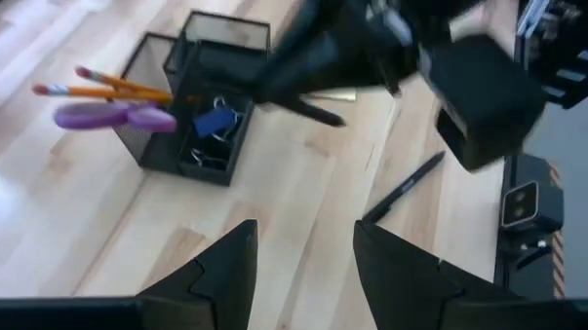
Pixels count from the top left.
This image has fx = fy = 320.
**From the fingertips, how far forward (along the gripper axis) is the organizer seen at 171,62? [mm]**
around 250 mm

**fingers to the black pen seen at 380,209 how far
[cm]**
around 25.5 cm

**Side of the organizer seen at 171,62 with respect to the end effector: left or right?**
left

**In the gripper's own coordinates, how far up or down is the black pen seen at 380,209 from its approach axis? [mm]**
down: 94 mm

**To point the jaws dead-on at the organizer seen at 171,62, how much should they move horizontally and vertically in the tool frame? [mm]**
left: 122 mm, up: 57 mm

